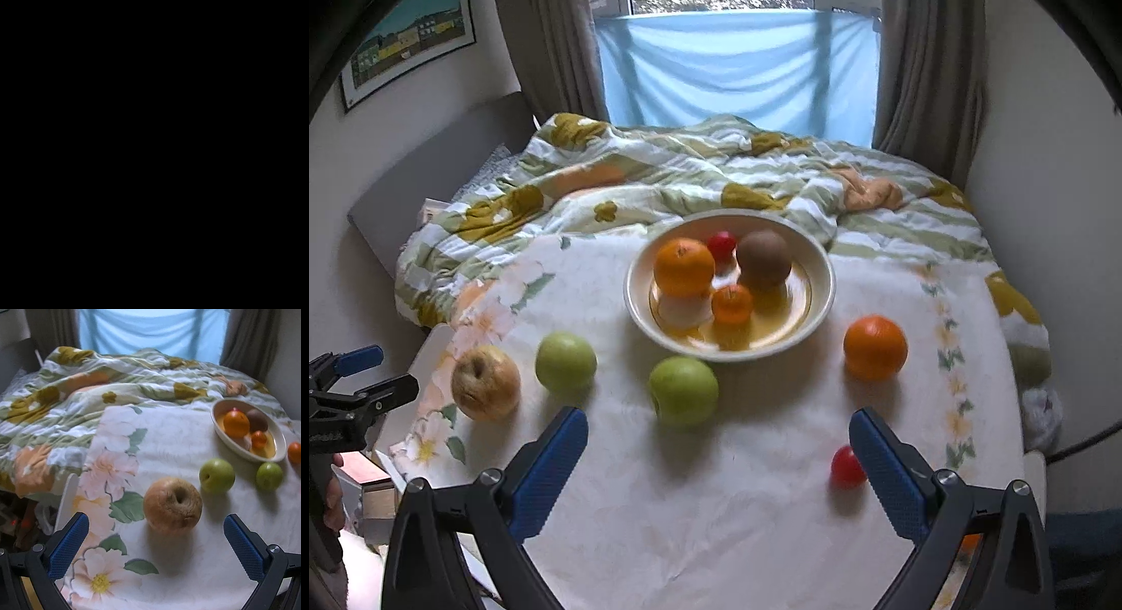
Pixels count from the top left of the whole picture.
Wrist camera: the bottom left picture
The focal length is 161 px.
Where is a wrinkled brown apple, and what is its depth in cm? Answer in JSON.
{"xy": [172, 508], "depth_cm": 16.3}
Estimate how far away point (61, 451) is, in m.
0.49
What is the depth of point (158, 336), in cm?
106.2
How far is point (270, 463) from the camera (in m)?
0.23
